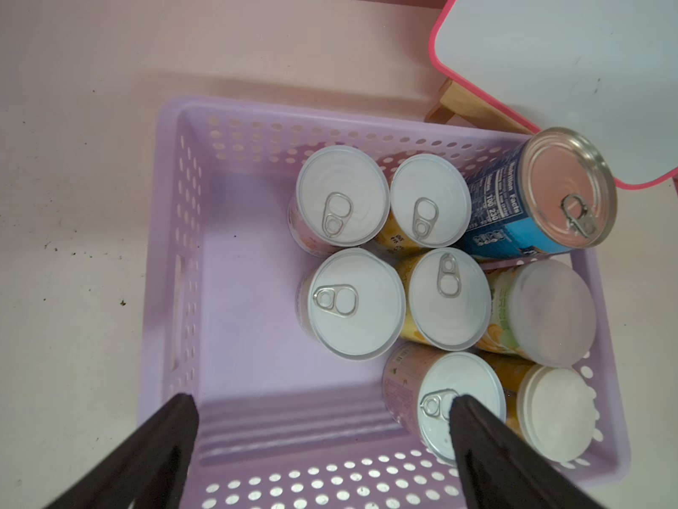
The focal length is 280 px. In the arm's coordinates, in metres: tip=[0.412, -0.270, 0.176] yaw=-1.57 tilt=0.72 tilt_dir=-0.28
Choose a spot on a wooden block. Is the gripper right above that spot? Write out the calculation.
Wooden block: pixel (469, 105)
Where the gripper would land: (278, 353)
Gap right in the picture: about 0.167 m
Gap up in the picture: about 0.212 m
Picture right, in the arm's axes = (cos(yaw), sin(yaw)) = (cos(-1.57), sin(-1.57)) = (0.001, -1.000)
Picture up, in the arm's axes = (-sin(yaw), cos(yaw)) = (1.000, 0.001)
Move = gap right * picture right + gap up * picture up = 0.167 * (0.001, -1.000) + 0.212 * (1.000, 0.001) = (0.212, -0.167) m
New position = tip + move = (0.412, -0.270) + (0.212, -0.167) = (0.624, -0.437) m
Length of the move = sqrt(0.212^2 + (-0.167)^2) = 0.270 m
Lined up (within 0.02 m)? 0.270 >= 0.02, so no
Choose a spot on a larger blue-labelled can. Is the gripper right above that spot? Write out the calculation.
Larger blue-labelled can: pixel (539, 198)
Where the gripper would land: (278, 353)
Gap right in the picture: about 0.166 m
Gap up in the picture: about 0.104 m
Picture right, in the arm's axes = (cos(yaw), sin(yaw)) = (cos(-1.57), sin(-1.57)) = (0.001, -1.000)
Picture up, in the arm's axes = (-sin(yaw), cos(yaw)) = (1.000, 0.001)
Move = gap right * picture right + gap up * picture up = 0.166 * (0.001, -1.000) + 0.104 * (1.000, 0.001) = (0.104, -0.166) m
New position = tip + move = (0.412, -0.270) + (0.104, -0.166) = (0.516, -0.436) m
Length of the move = sqrt(0.104^2 + (-0.166)^2) = 0.196 m
Lined up (within 0.02 m)? 0.196 >= 0.02, so no
